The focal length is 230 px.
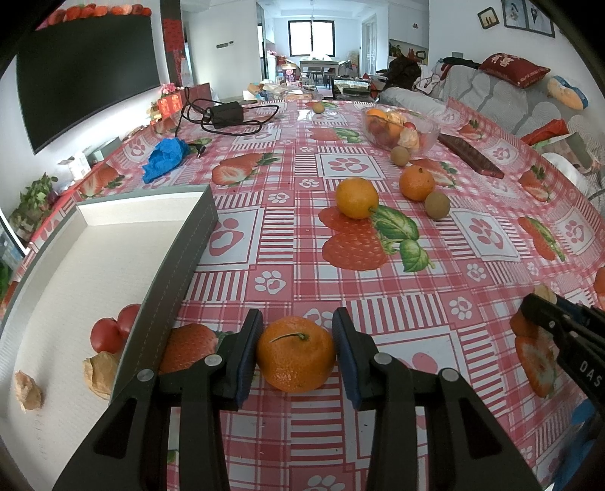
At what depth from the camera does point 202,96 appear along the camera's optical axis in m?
2.081

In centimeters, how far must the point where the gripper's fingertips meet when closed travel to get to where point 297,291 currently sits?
1.8

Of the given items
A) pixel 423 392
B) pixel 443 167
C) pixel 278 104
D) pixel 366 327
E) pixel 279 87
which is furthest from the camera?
pixel 279 87

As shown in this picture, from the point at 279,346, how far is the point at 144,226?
7.44 inches

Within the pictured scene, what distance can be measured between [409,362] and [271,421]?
0.256 feet

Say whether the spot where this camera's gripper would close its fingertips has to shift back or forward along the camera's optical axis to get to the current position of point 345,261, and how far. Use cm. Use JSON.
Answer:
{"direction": "forward", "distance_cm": 2.6}

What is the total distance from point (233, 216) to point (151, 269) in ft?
0.275

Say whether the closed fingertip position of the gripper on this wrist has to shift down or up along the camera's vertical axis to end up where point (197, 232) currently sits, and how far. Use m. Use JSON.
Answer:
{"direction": "up", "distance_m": 0.053}

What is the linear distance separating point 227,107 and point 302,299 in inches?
17.63

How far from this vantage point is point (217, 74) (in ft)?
10.664

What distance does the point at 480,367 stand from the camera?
3.71 inches

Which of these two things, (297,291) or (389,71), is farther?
(389,71)

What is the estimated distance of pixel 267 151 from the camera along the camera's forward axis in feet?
0.955

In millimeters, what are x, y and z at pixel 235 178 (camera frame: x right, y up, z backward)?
(-68, 88, -244)

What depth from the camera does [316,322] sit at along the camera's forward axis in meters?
0.127

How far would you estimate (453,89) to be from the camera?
146.0 centimetres

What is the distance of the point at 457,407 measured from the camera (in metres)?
0.047

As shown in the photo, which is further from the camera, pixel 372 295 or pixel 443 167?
pixel 443 167

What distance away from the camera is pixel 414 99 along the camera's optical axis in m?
1.452

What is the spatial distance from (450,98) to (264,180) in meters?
0.649

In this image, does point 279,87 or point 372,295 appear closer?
point 372,295

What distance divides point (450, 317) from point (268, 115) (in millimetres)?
513

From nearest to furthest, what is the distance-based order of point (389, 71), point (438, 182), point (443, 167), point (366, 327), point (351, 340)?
point (351, 340) → point (366, 327) → point (438, 182) → point (443, 167) → point (389, 71)

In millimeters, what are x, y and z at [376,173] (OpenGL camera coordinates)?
(90, 95, -241)

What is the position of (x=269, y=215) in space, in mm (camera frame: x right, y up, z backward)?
(-23, 36, -193)

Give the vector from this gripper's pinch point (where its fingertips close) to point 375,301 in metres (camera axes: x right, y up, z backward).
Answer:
(0.048, 0.008, -0.003)

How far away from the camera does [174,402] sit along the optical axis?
0.062 m
